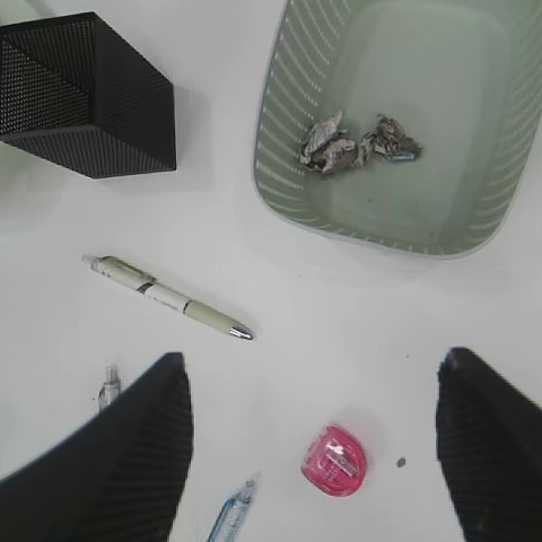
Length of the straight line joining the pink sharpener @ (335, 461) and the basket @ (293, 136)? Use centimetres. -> 22.2
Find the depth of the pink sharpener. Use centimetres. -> 36.9
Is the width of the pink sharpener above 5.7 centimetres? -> No.
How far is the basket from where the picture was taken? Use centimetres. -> 38.4
